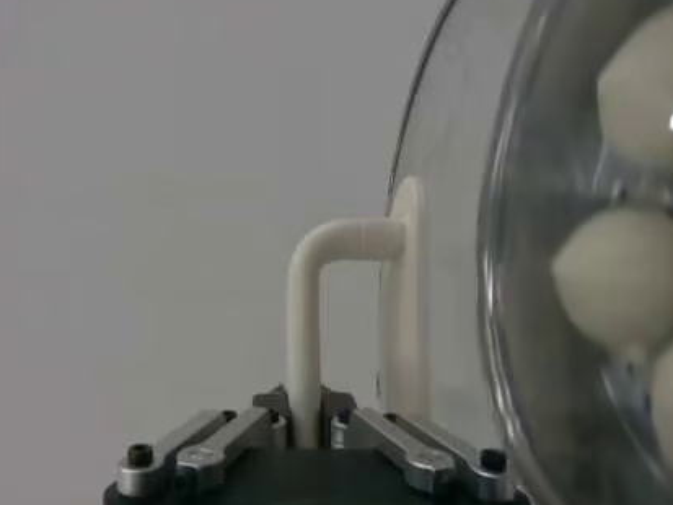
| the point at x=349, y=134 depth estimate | 23.7 in |
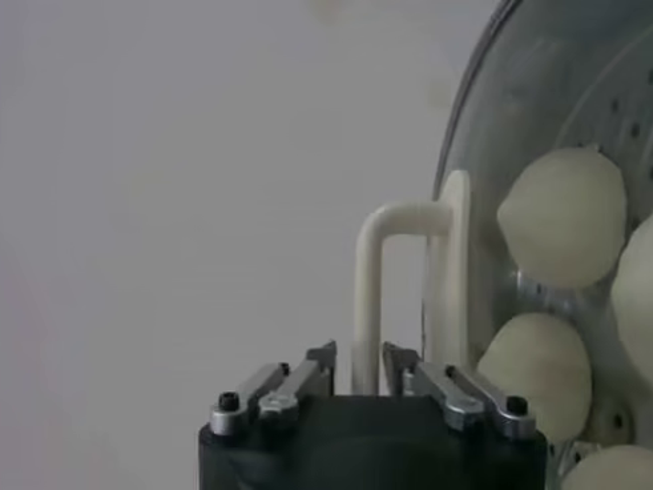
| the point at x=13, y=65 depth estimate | 24.8 in |
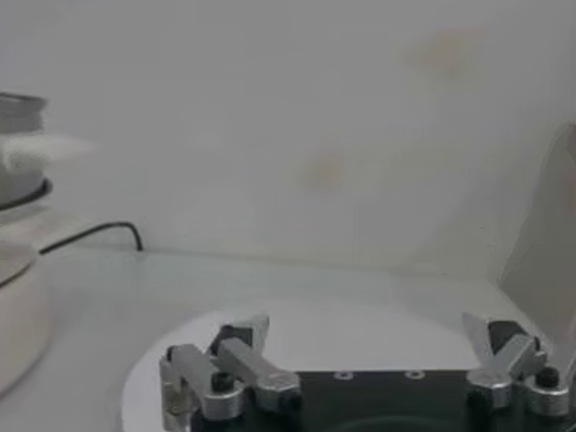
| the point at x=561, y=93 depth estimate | 25.6 in |
